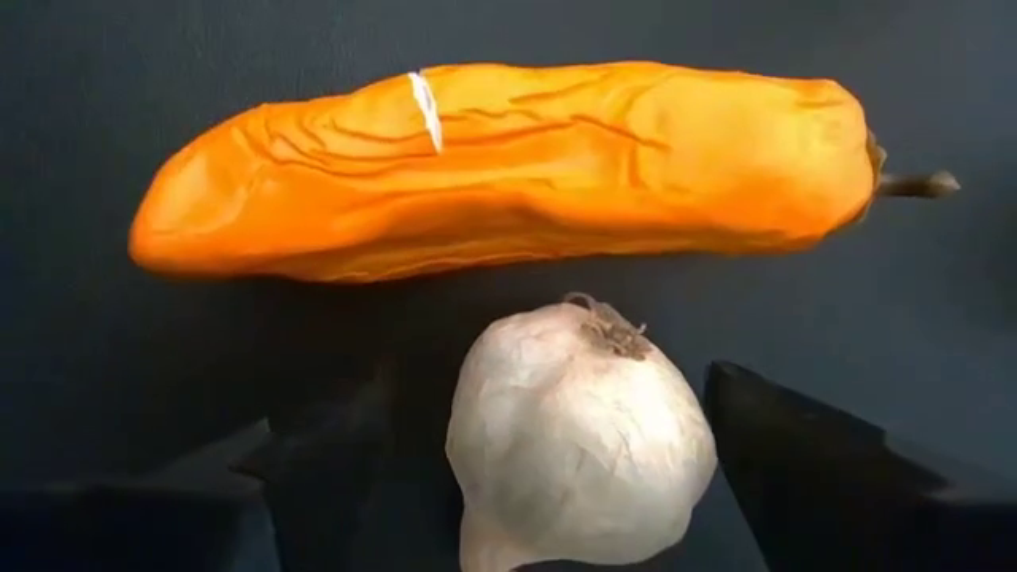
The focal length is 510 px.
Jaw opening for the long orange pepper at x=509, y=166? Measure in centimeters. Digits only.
3.5

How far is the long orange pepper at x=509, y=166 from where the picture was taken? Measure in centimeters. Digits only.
8.5

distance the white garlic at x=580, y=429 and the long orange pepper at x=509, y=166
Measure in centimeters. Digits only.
4.6

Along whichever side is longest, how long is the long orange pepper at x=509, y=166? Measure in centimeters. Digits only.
12.1

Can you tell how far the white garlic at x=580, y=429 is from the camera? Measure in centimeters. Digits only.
8.7

